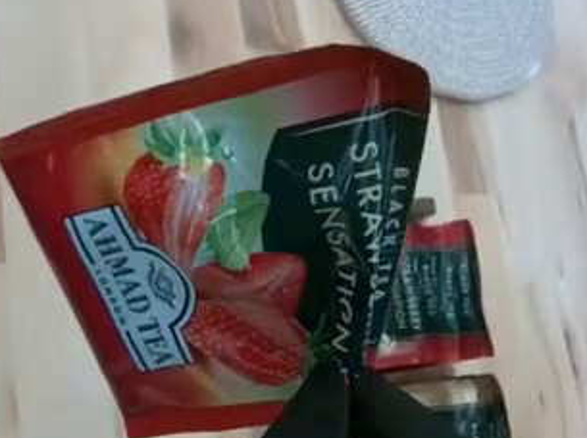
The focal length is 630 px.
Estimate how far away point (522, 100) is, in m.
0.441
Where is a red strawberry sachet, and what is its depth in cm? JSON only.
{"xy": [216, 189], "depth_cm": 10.1}
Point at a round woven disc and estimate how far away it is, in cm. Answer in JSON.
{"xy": [468, 25], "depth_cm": 41.9}
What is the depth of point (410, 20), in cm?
39.7
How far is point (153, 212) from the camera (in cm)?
10.3
